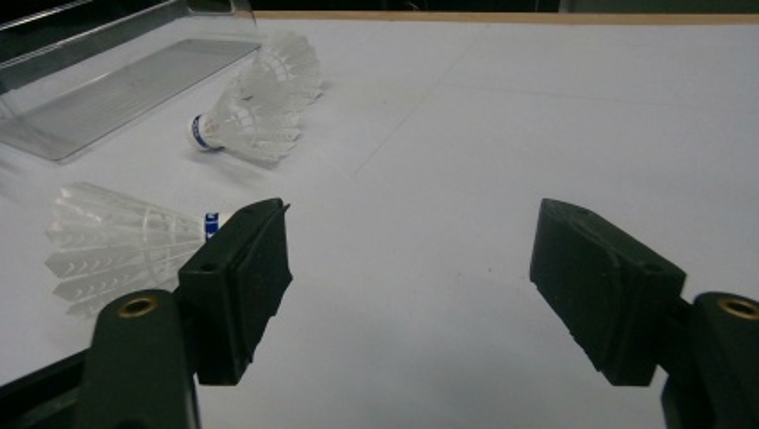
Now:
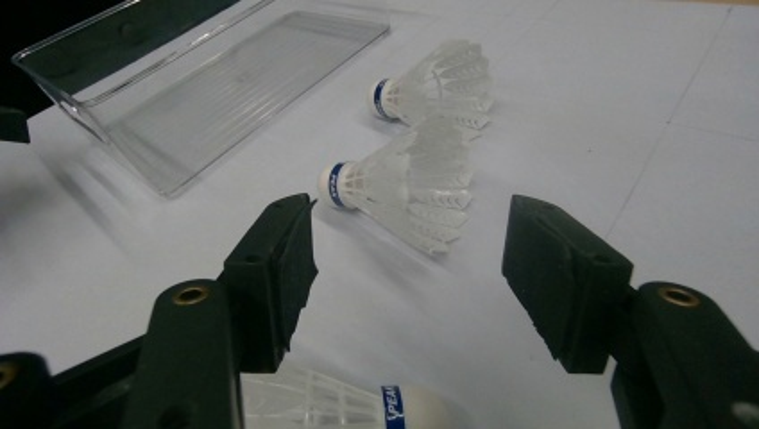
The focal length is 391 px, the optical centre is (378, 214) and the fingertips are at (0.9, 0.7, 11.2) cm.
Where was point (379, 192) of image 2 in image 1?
[230, 131]
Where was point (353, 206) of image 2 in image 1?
[216, 145]
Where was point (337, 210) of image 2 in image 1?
[203, 152]
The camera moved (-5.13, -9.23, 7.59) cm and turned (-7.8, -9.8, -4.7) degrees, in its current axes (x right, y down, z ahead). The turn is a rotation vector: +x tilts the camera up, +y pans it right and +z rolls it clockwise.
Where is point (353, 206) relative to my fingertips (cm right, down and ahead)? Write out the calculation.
In image 1: (216, 145)
Lens distortion: small
Corrected for the turn = (216, 145) rotated by (7.8, 9.8, 4.7) degrees = (294, 83)
Disparity in y = 83 − 206 = -123 px
Pixels from centre = 83 − 214 = -131 px
Depth = (focal length × move down − pixels from centre × move ahead) / disparity = (391 × (-9.23) − (-131) × 7.59) / (-123) = (-3608.93 − (-994.29)) / (-123) = -2614.64 / (-123) = 21.3 cm
Right of the camera = (x − centre x) × depth / focal length = (353 − 378) × 21.3 / 391 = -1.4 cm
Down from the camera = (y − centre y) × depth / focal length = (206 − 214) × 21.3 / 391 = -0.4 cm
From the fingertips = (right, down, depth) − fingertips = (-1.4, -0.4, 21.3) − (0.9, 0.7, 11.2) = (-2.3, -1.1, 10.1) cm
Between the fingers? no
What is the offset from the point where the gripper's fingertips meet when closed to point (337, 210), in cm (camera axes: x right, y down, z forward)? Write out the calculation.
In image 1: (203, 152)
Lens distortion: small
Corrected for the turn = (203, 152) rotated by (7.8, 9.8, 4.7) degrees = (282, 90)
Disparity in y = 90 − 210 = -120 px
Pixels from centre = 90 − 214 = -124 px
Depth = (focal length × move down − pixels from centre × move ahead) / disparity = (391 × (-9.23) − (-124) × 7.59) / (-120) = (-3608.93 − (-941.16)) / (-120) = -2667.77 / (-120) = 22.2 cm
Right of the camera = (x − centre x) × depth / focal length = (337 − 378) × 22.2 / 391 = -2.3 cm
Down from the camera = (y − centre y) × depth / focal length = (210 − 214) × 22.2 / 391 = -0.2 cm
From the fingertips = (right, down, depth) − fingertips = (-2.3, -0.2, 22.2) − (0.9, 0.7, 11.2) = (-3.2, -0.9, 11.0) cm
Between the fingers? no
